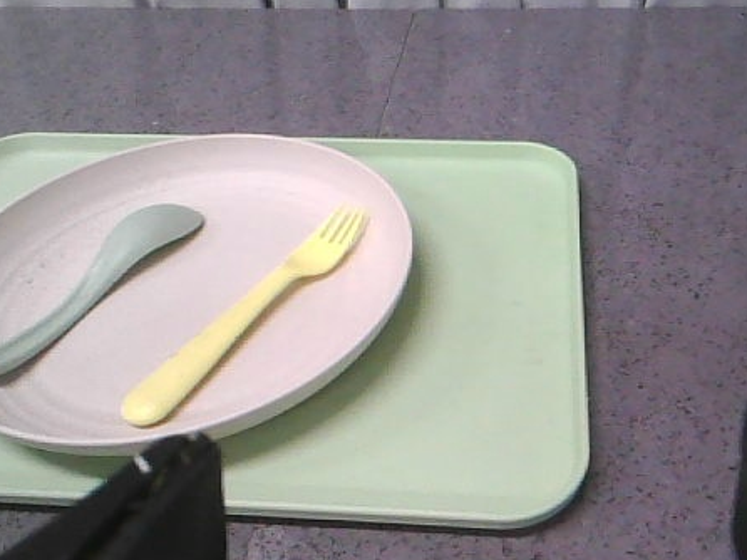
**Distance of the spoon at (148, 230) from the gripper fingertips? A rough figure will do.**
It's 37 cm.

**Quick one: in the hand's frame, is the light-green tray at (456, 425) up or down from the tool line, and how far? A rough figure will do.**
Move the gripper 12 cm down.

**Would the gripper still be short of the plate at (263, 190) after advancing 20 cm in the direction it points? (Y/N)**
Y

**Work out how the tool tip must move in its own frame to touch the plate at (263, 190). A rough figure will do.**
The TCP reaches the plate at (263, 190) after a tool-frame translation of 12 cm to the left, 6 cm down and 36 cm forward.

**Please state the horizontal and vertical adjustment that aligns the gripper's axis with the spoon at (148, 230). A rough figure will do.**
Move 17 cm to the left and 7 cm down.

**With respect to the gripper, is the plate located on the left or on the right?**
It's left for the plate.

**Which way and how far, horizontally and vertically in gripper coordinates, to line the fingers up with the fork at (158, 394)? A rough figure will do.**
The sideways and vertical offset from the gripper's axis to the fork at (158, 394) is 13 cm to the left and 11 cm down.

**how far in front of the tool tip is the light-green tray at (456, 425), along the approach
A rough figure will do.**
21 cm from the fingertips.

